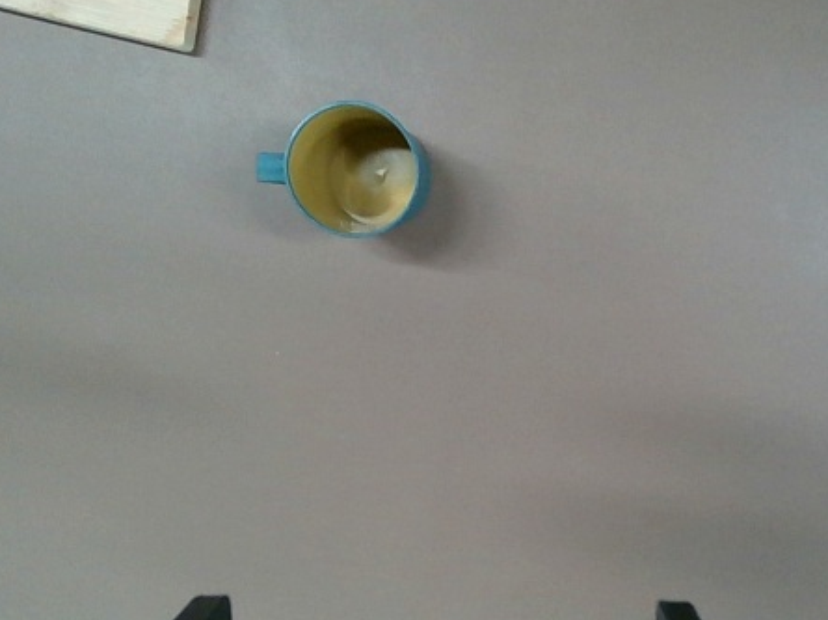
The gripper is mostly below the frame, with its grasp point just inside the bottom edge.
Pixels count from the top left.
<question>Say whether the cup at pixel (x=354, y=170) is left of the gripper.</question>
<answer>yes</answer>
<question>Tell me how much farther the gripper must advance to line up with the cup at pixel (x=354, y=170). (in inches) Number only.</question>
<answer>15.2</answer>
